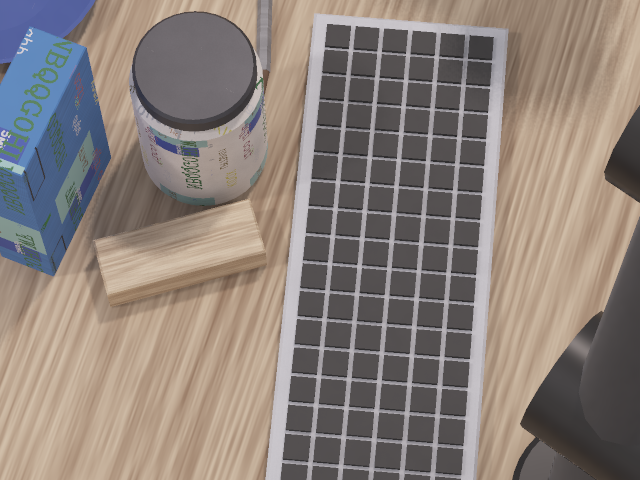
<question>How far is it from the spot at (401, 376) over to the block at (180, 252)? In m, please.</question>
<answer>roughly 0.16 m</answer>
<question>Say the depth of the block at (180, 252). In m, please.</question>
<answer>roughly 1.54 m</answer>
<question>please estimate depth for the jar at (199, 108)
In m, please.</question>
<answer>roughly 1.46 m</answer>
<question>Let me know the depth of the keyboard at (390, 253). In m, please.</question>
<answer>roughly 1.55 m</answer>
